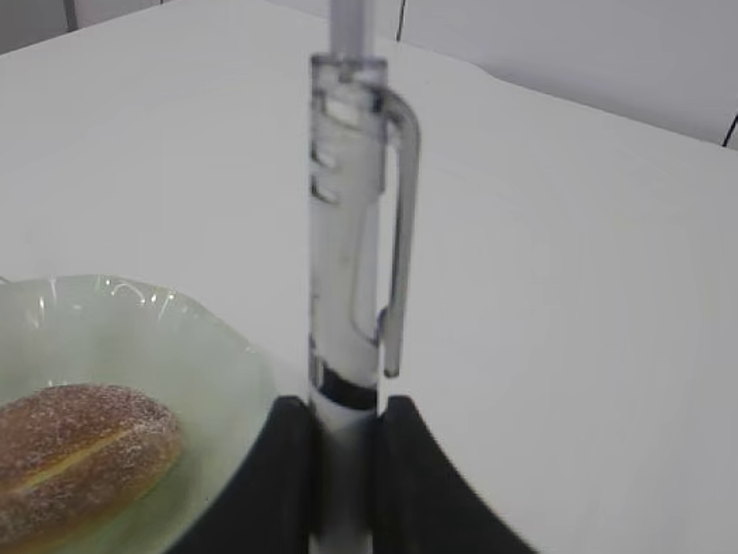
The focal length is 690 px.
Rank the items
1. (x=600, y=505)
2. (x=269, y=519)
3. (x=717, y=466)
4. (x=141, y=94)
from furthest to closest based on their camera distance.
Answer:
1. (x=141, y=94)
2. (x=717, y=466)
3. (x=600, y=505)
4. (x=269, y=519)

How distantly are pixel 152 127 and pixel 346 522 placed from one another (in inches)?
23.73

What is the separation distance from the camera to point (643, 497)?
380mm

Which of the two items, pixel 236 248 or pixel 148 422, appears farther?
pixel 236 248

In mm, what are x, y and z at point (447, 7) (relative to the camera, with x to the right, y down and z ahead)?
(95, -326, 840)

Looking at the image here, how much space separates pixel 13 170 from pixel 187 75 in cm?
24.3

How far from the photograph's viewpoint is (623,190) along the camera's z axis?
0.641 m

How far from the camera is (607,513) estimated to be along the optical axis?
37.0 cm

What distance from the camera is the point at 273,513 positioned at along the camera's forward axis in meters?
0.081

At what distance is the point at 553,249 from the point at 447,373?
0.175 metres

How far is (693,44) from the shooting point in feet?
2.392

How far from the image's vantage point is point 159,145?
62.6 centimetres

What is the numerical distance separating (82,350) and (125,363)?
0.025m

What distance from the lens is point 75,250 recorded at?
495mm

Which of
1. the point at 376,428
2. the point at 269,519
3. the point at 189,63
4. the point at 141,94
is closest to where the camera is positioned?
the point at 269,519

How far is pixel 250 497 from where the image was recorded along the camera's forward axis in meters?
0.085

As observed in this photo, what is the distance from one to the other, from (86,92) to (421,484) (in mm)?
706

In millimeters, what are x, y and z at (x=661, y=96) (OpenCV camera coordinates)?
(319, -198, 770)

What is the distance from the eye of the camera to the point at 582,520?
365 mm

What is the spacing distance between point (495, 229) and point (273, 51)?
0.407 m

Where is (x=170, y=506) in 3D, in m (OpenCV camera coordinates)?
(-0.097, 0.112, 0.337)

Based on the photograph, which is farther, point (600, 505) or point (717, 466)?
point (717, 466)

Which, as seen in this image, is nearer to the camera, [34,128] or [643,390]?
[643,390]
